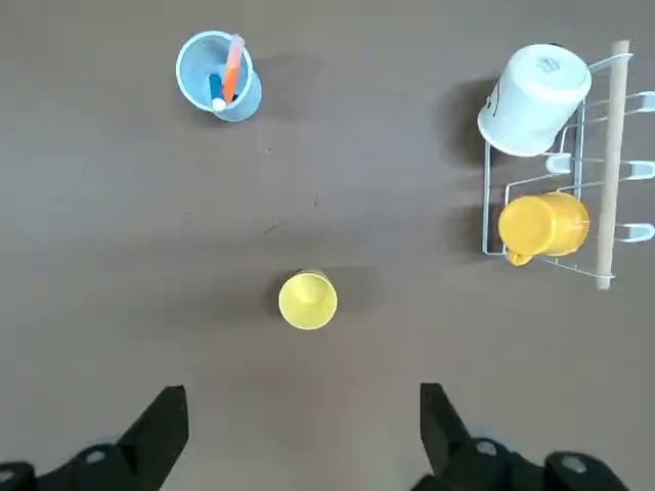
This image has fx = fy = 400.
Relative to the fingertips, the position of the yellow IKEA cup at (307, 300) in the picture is higher.
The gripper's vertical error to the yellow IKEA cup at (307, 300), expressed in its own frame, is 6.7cm down.
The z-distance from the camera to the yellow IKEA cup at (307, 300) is 56.0cm.
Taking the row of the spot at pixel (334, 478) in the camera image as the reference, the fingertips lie above it.
